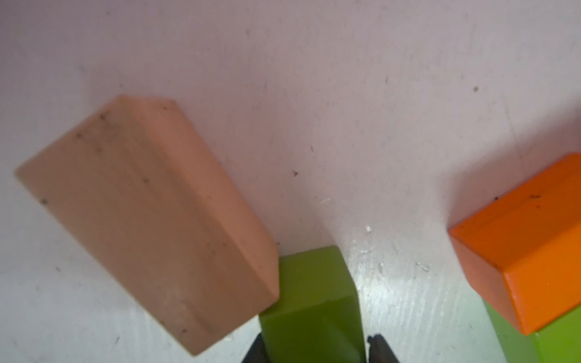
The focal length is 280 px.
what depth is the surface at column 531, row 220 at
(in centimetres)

about 8.6 cm

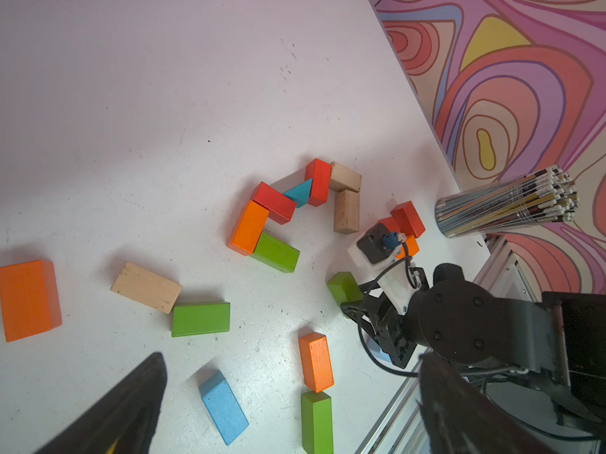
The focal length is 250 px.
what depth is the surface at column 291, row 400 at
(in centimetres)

about 33.4 cm

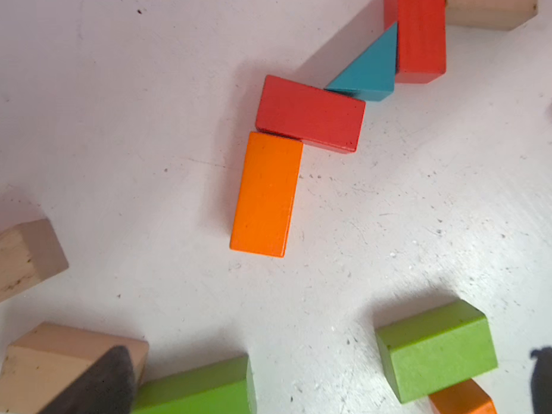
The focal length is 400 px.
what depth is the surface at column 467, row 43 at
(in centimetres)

about 23.5 cm

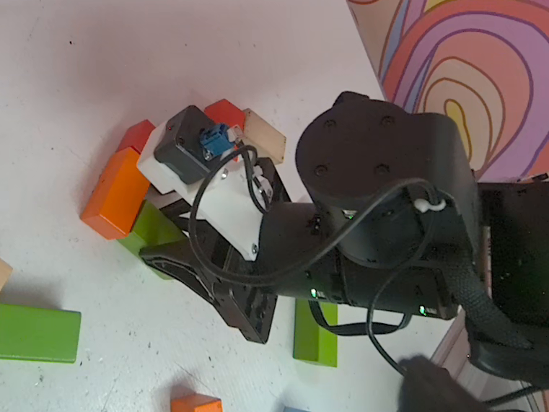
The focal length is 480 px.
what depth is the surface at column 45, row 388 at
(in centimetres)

about 32.3 cm

